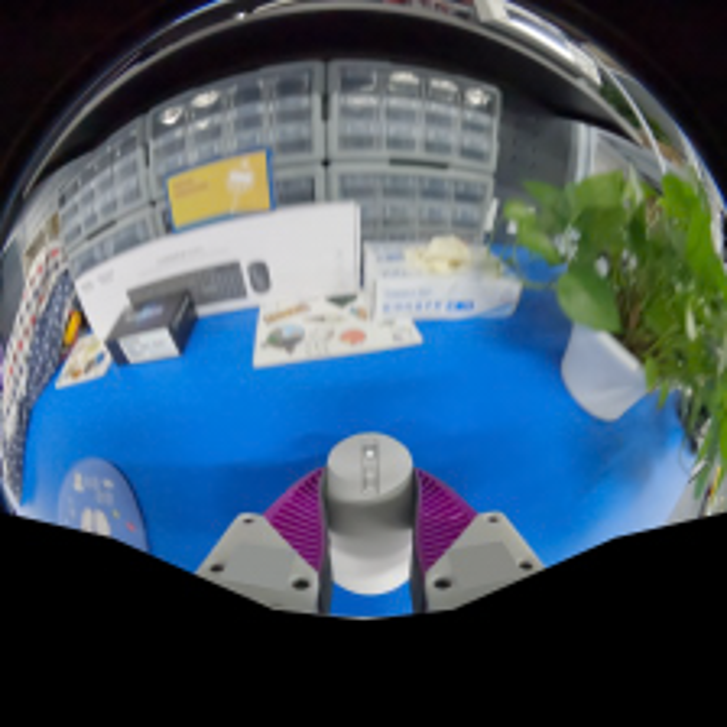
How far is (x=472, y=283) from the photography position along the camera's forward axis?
35.2 centimetres

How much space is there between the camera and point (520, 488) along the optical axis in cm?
21.1

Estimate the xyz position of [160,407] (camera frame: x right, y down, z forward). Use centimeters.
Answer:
(-24.2, 5.3, 27.0)

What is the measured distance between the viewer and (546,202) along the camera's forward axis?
0.753ft

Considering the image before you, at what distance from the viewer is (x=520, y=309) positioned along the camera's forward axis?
41.6 centimetres

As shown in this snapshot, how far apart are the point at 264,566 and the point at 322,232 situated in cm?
37.0

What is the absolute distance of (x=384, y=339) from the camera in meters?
0.354

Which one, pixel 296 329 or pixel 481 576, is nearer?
pixel 481 576

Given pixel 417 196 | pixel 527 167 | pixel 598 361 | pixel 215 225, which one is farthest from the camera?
pixel 527 167

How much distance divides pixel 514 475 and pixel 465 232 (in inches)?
16.35

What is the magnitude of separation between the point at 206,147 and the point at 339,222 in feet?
0.811

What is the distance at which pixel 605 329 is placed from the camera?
0.583ft

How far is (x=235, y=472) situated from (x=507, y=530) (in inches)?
8.90

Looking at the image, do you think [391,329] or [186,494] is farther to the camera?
[391,329]

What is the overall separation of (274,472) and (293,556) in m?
0.165

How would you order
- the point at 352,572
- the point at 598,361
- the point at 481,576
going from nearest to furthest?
the point at 481,576, the point at 352,572, the point at 598,361

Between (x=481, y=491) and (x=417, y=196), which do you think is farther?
(x=417, y=196)

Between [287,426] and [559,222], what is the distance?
14.50 inches

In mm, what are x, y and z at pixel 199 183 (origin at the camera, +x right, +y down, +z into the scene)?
(-210, -229, 259)

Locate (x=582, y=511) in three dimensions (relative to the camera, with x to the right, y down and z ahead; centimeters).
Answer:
(21.3, 14.5, 18.1)

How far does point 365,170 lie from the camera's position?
0.350 m

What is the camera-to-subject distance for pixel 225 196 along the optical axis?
28.4cm

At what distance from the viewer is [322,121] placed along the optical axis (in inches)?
11.11
